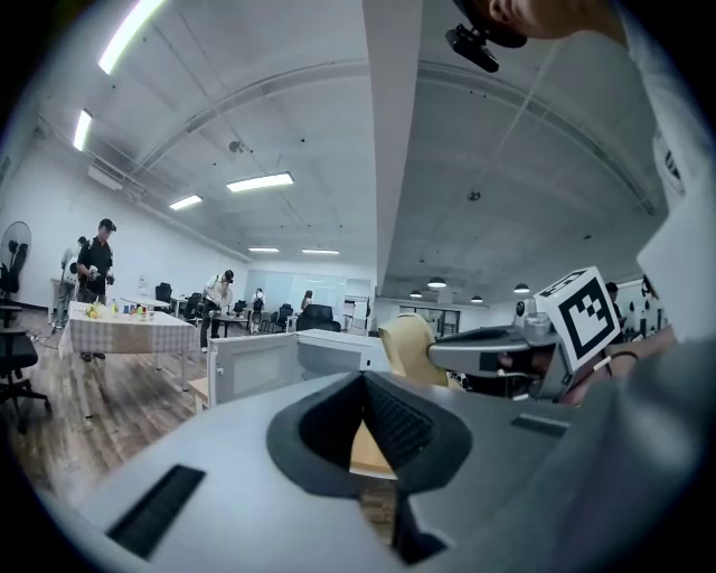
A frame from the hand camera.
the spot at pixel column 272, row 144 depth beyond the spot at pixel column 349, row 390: 1.96 m
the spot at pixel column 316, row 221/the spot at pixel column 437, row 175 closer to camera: The spot at pixel column 437, row 175
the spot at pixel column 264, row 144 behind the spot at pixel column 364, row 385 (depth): 1.92 m
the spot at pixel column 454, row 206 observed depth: 2.73 m
